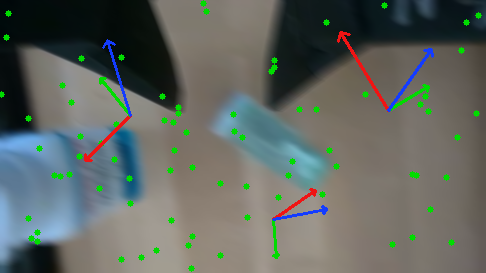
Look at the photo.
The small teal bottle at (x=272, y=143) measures 1.1 inches across.
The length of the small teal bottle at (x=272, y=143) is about 2.9 inches.
